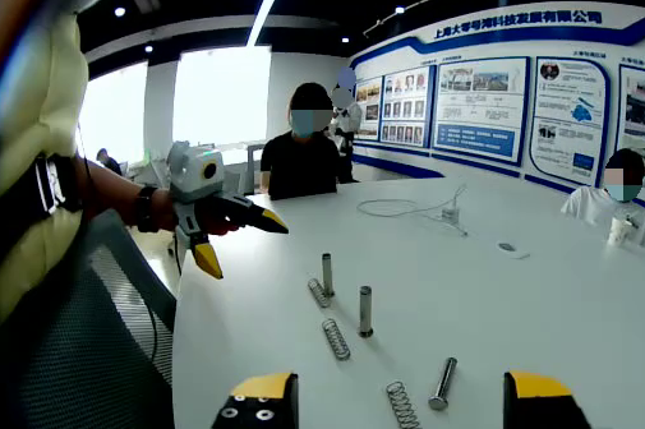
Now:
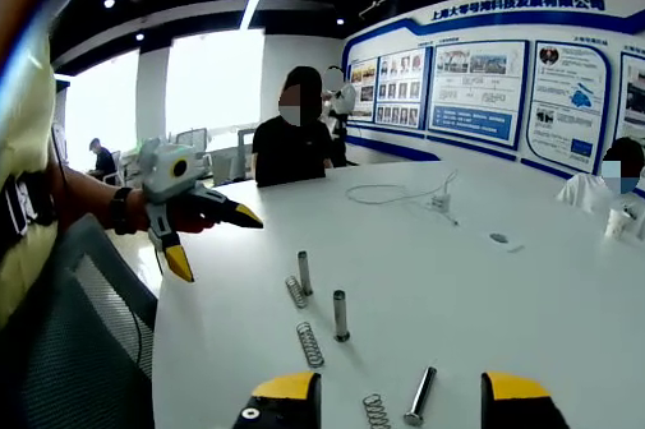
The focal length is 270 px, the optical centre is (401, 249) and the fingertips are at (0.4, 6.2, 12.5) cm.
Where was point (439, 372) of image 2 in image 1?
[458, 362]
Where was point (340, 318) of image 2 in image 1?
[365, 314]
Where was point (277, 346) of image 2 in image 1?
[303, 342]
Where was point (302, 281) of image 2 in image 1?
[324, 283]
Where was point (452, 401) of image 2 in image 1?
[472, 390]
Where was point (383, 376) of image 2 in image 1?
[406, 367]
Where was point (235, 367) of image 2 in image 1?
[259, 362]
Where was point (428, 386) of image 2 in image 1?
[450, 374]
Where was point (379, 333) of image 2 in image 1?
[400, 331]
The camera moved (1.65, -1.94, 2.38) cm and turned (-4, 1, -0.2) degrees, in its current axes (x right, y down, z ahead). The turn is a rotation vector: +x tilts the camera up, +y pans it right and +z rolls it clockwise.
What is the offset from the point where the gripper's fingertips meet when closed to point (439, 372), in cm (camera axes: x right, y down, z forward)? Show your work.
Match in image 1: (458, 362)
Lens distortion: small
Without the rotation = (458, 362) rotated by (4, -1, 0.2) degrees = (451, 340)
Disparity in y = 340 − 372 = -32 px
Pixels from centre = 340 − 249 = 91 px
Depth = (focal length × move down − pixels from centre × move ahead) ÷ disparity = (270 × (-1.94) − 91 × 2.38) ÷ (-32) = (-523.8 − 216.58) ÷ (-32) = -740.38 ÷ (-32) = 23.1 cm
Right of the camera ≈ 3.6 cm
Down from the camera ≈ 11.4 cm
Offset = (right, down, depth) − fingertips = (3.6, 11.4, 23.1) − (0.4, 6.2, 12.5) = (3.2, 5.2, 10.6) cm
Would closing now pinch that exact spot? no
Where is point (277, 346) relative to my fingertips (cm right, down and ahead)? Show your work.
Match in image 1: (303, 342)
Lens distortion: too large to triangulate
Estimated depth ≈ 24.0 cm
Right of the camera ≈ -12.5 cm
Down from the camera ≈ 9.8 cm
Offset = (right, down, depth) − fingertips = (-12.5, 9.8, 24.0) − (0.4, 6.2, 12.5) = (-12.9, 3.6, 11.5) cm
Would closing now pinch that exact spot? no
